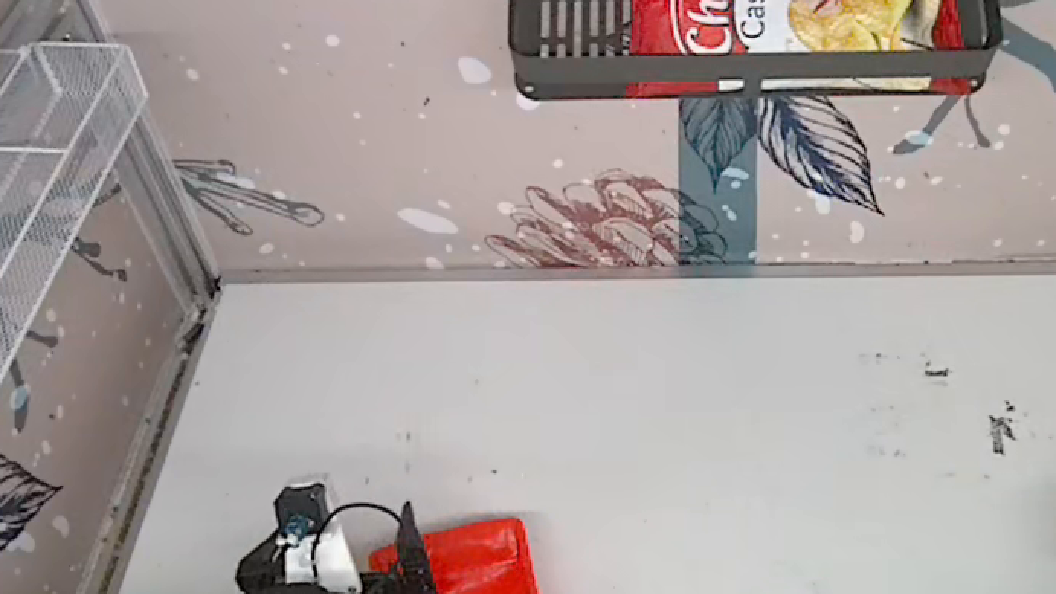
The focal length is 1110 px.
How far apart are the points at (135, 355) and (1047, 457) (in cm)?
95.1
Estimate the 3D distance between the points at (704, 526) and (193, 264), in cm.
64.9
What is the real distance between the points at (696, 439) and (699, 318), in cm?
22.1
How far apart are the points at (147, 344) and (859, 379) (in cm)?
75.7
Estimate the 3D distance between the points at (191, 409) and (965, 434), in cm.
78.1
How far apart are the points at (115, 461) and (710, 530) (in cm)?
61.4
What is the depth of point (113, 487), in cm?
111.2
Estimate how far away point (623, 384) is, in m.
1.133
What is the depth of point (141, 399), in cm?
118.1
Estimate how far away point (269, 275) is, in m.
1.271
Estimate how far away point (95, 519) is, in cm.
109.3
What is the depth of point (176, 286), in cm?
124.7
